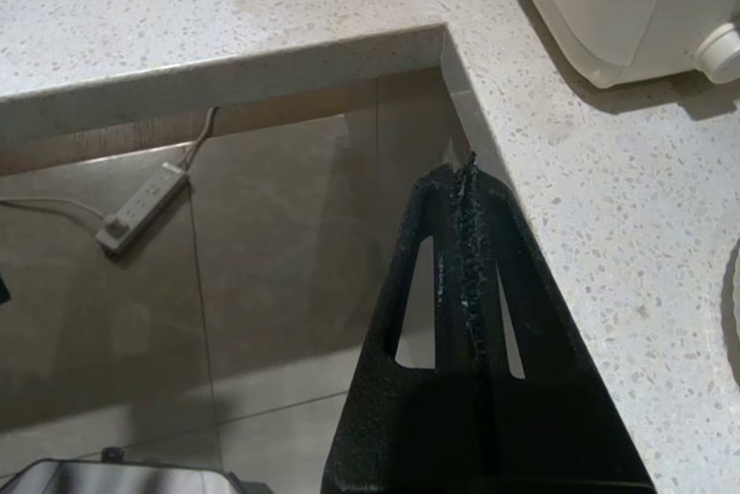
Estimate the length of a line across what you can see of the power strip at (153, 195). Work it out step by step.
Actual span ≈ 21.8 cm
Endpoints: (103, 246), (181, 168)
Apparent span = √((181 − 103)² + (246 − 168)²) = 110 px
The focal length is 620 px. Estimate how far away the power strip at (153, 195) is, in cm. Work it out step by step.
Distance from the camera = focal length × actual span ÷ apparent span = 620 × 21.8 ÷ 110 = 122.9 cm
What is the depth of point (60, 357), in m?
1.116
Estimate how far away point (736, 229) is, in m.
0.305
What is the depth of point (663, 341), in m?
0.274
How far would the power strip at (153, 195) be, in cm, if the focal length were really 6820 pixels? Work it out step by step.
Distance from the camera = focal length × actual span ÷ apparent span = 6820 × 21.8 ÷ 110 = 1351.6 cm
